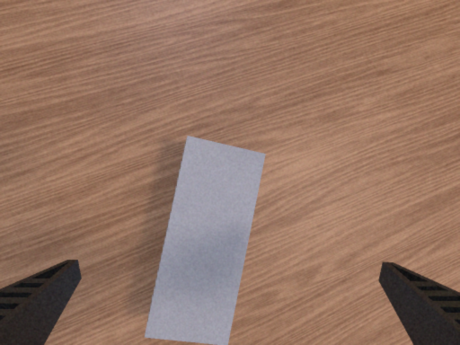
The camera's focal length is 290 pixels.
[request] Current distance from fingertips to the block at 205,243, in mm? Digits only.
[reply] 56
[request] If I wanted my jaws lined up with the point at 135,253, how far would I slide sideways, in mm? Digits only. Positive means left.
[reply] 55
[request] Which way and how far, horizontally and vertically, to line the fingers up with the point at 90,99, in mm? Digits only. Count left and up as positive.
[reply] 80, 46
[request] how far from the point at 375,249 are the gripper tips right now
Report lengths in mm. Digits only.
[reply] 146
